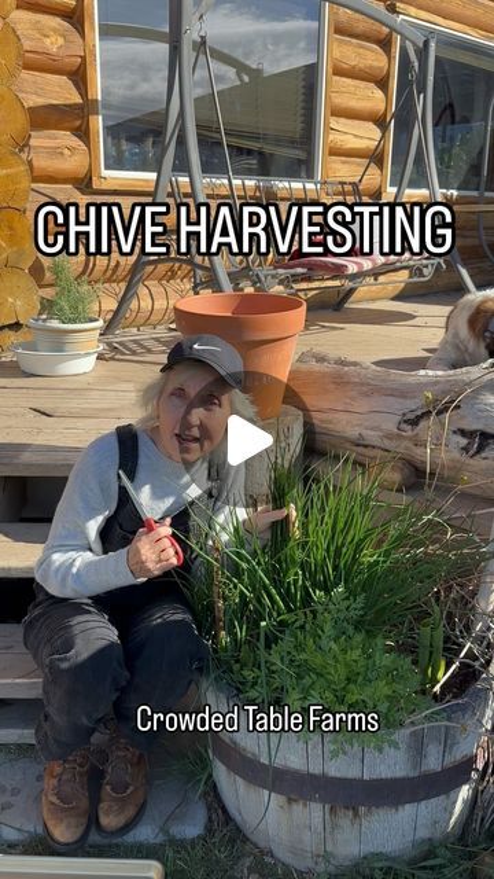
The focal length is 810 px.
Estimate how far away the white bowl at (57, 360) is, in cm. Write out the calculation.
Edge pixels: (15, 359), (95, 364)
Real size ≈ 30.8 cm
Size in the image = √((95 - 15)² + (364 - 359)²) = 80 px
Distance = focal length · real size / size in the image = 810 · 30.8 / 80 = 311.9 cm
